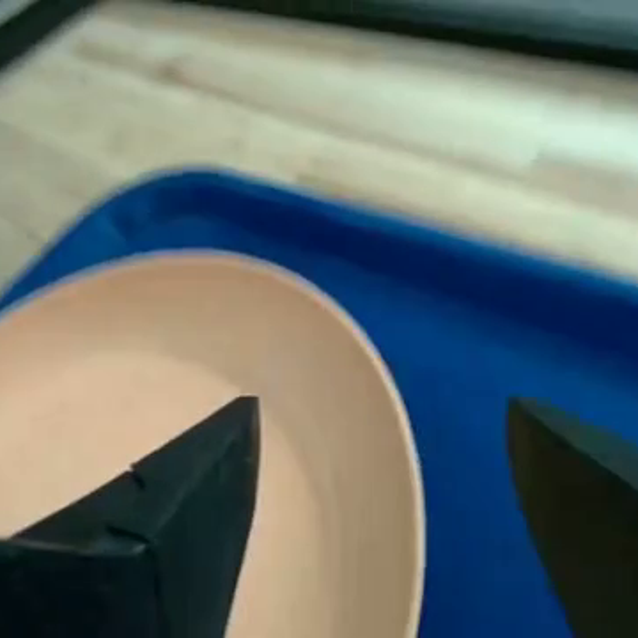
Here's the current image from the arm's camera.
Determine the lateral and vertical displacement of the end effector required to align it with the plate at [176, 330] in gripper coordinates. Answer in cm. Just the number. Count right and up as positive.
(-8.8, -4.6)
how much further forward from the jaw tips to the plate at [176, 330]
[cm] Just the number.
16.4
